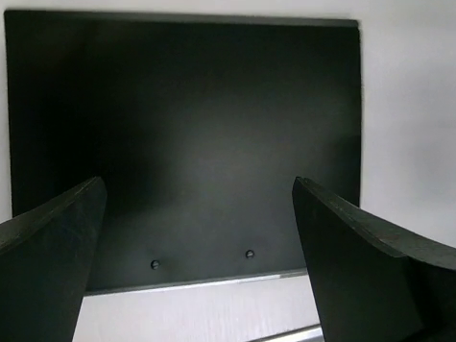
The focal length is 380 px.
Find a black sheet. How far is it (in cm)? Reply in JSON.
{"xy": [198, 115], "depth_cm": 33.3}
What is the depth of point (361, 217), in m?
0.10
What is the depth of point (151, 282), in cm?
33.9
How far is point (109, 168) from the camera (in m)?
0.32
